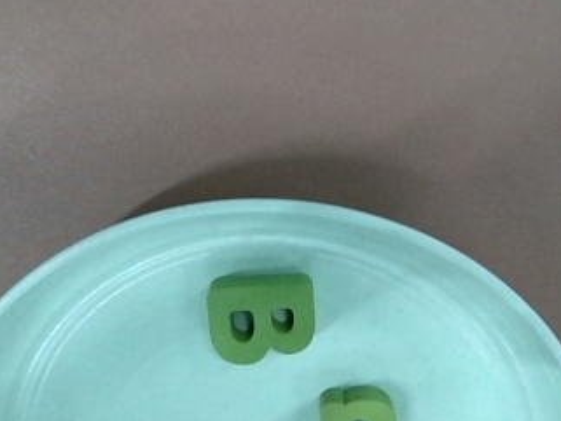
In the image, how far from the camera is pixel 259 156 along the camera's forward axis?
0.647 ft

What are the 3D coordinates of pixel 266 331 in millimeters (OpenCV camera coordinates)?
(-4, 35, 198)

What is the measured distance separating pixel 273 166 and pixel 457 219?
57 millimetres

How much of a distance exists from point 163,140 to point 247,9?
4.4 cm

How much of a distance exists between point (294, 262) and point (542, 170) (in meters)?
0.078

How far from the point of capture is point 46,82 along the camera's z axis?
19.4 cm

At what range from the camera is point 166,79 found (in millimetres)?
192

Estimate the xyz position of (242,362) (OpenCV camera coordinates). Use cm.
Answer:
(-1.1, 4.5, 20.1)

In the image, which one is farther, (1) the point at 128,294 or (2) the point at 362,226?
(1) the point at 128,294

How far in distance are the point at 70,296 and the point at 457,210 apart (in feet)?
0.378

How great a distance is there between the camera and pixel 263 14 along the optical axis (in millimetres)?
186

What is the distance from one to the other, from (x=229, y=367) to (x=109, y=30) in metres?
0.106

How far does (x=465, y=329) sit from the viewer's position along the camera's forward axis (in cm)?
19.4

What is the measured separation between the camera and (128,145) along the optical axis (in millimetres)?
198

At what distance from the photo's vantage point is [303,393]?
211 mm

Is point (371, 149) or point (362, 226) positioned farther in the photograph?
point (371, 149)

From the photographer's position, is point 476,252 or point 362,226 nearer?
point 362,226

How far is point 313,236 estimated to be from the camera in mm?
187

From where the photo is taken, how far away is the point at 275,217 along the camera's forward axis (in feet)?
0.587

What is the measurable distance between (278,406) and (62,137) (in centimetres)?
10.5

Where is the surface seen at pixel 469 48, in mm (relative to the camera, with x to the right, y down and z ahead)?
(53, -45, 186)
